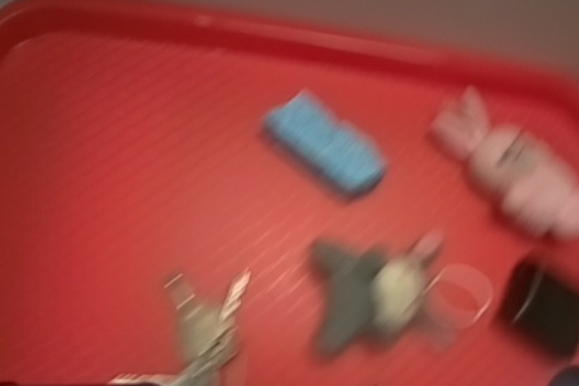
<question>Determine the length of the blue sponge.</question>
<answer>0.071 m</answer>
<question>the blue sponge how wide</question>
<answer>0.031 m</answer>
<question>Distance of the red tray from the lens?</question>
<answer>0.265 m</answer>
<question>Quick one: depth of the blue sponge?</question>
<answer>0.265 m</answer>
